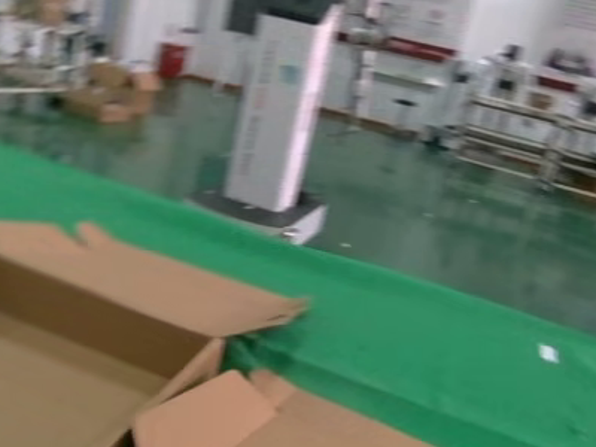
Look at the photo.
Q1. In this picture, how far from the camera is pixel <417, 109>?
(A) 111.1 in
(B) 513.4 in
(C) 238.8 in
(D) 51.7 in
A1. C

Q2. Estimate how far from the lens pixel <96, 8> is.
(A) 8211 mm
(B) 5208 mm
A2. B

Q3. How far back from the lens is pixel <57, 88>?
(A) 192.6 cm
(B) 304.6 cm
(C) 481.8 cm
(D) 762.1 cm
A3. C

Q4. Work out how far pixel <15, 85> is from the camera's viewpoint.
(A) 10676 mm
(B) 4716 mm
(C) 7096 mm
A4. B

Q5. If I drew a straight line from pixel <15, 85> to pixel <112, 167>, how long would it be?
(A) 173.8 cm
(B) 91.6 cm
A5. A

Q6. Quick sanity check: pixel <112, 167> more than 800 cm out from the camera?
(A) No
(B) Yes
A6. A

